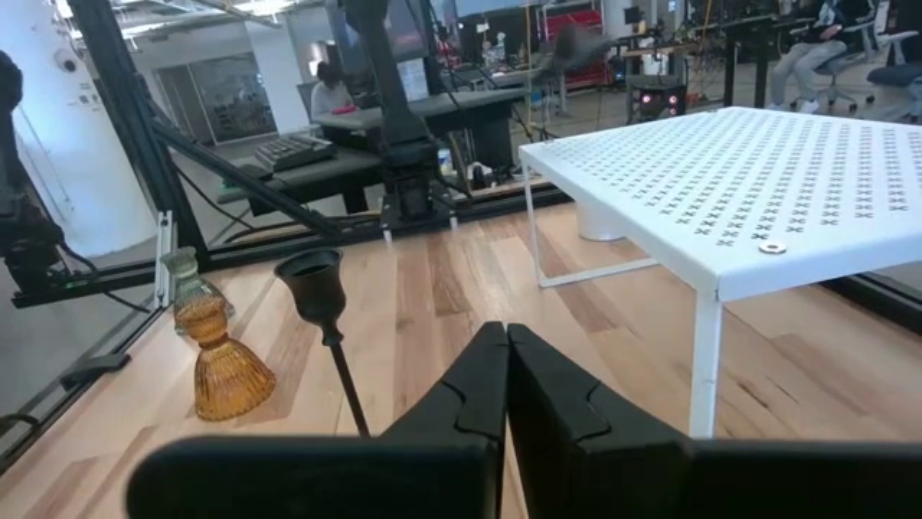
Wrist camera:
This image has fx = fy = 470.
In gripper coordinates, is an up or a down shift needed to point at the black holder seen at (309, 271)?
Down.

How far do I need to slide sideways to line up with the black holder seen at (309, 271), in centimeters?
8.0 centimeters to the left.

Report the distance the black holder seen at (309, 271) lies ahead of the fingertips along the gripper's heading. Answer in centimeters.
10.0 centimeters.

